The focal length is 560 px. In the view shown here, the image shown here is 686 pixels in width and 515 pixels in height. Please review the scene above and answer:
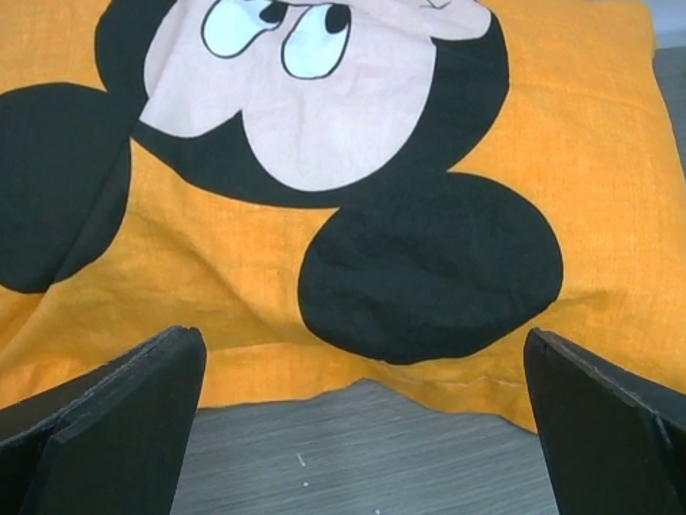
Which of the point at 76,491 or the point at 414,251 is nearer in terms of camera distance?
the point at 76,491

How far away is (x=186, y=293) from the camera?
34.8cm

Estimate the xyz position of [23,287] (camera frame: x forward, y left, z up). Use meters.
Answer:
(0.341, 0.190, -0.018)

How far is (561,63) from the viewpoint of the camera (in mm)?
379

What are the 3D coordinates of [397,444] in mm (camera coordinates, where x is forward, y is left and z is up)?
(418, -41, -141)

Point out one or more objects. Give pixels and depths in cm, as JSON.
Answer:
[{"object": "grey wood-grain table", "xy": [388, 495], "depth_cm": 40.1}, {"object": "orange Mickey Mouse pillow", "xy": [602, 169], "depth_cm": 34.9}]

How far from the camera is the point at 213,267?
13.14 inches

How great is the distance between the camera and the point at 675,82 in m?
0.606

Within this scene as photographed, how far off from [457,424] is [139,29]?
35.7 centimetres

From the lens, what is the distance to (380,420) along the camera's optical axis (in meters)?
0.426

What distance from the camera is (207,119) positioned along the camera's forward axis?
1.109 feet

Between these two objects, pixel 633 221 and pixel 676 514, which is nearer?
pixel 676 514

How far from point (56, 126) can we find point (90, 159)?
3.2 centimetres

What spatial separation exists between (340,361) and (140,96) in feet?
0.728

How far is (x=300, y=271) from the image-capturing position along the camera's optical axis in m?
0.341

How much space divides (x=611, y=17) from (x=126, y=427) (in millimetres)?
473

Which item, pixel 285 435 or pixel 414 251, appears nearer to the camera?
pixel 414 251

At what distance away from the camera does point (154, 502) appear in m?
0.116
